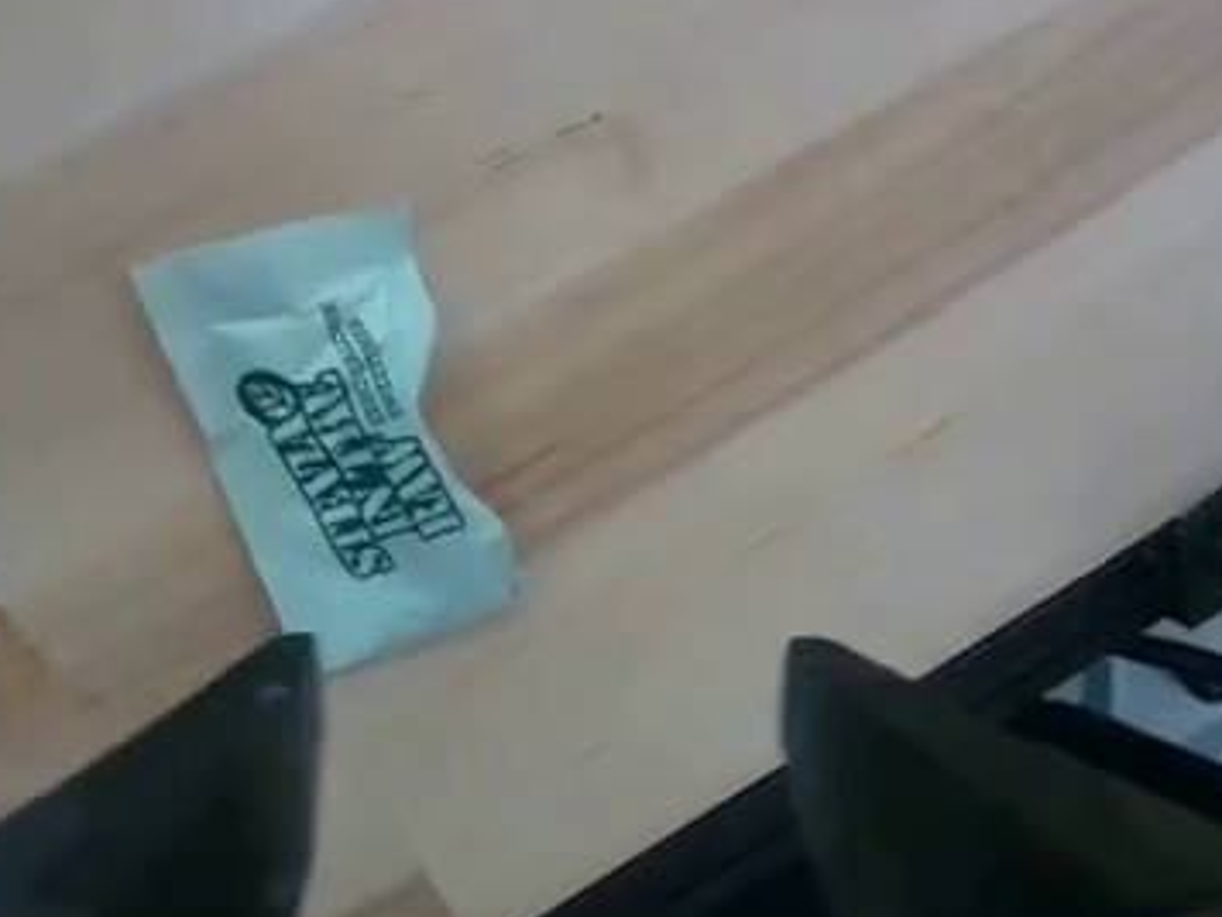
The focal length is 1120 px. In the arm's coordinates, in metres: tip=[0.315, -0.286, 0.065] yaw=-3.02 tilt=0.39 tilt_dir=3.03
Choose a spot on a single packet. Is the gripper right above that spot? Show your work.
Single packet: at (334, 448)
Spot straight below the gripper: (406, 500)
Offset right in the image ≈ -0.009 m
Offset up in the image ≈ 0.008 m
Image right, in the arm's axes = (cos(yaw), sin(yaw)) = (cos(-3.02), sin(-3.02)) = (-0.993, -0.121)
Image up, in the arm's axes = (-sin(yaw), cos(yaw)) = (0.121, -0.993)
Move = offset right × image right + offset up × image up = -0.009 × (-0.993, -0.121) + 0.008 × (0.121, -0.993) = (0.010, -0.007) m
Target = tip + move = (0.315, -0.286) + (0.010, -0.007) = (0.325, -0.293) m
Length of the move = √(0.010² + (-0.007)²) = 0.012 m
Lined up (within 0.02 m)? 0.012 < 0.02, so yes
